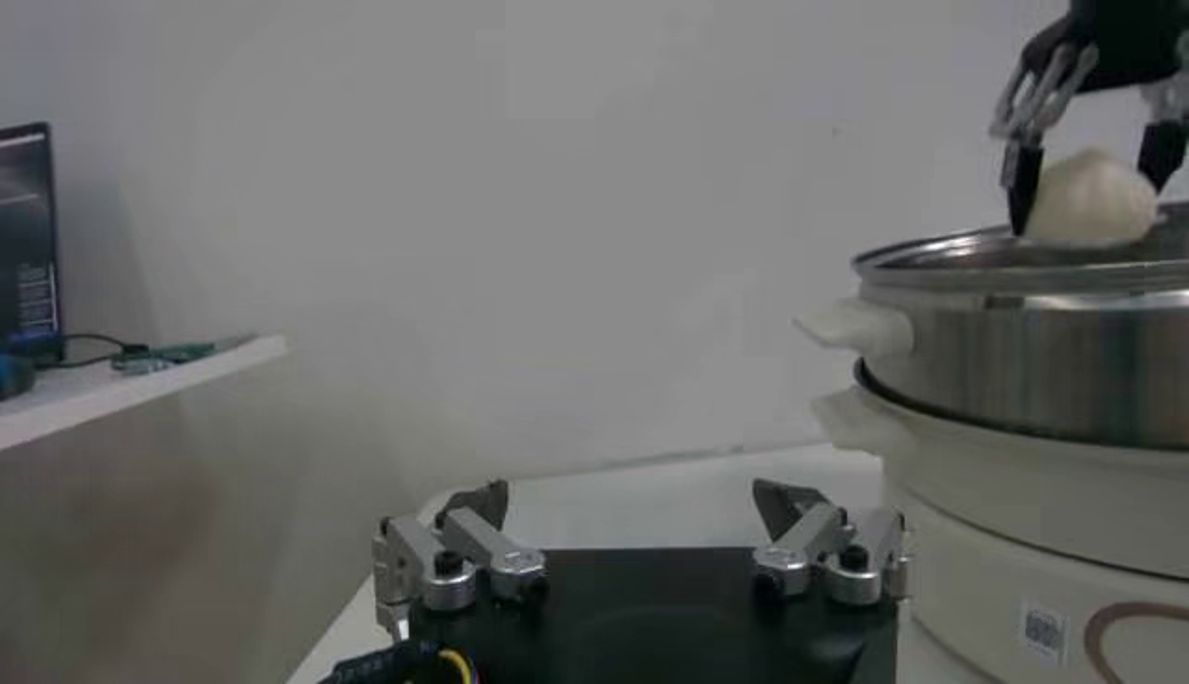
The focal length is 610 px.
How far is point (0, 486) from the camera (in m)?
0.791
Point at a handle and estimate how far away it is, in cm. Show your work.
Location: (861, 326)
Edges: (813, 314), (913, 343)
Span in the image = √((913 - 813)² + (343 - 314)²) = 104 px
True span ≈ 5.9 cm
Distance from the camera = focal length × true span / span in the image = 610 × 5.9 / 104 = 34.6 cm
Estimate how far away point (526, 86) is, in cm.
64.1
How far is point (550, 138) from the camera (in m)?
0.648
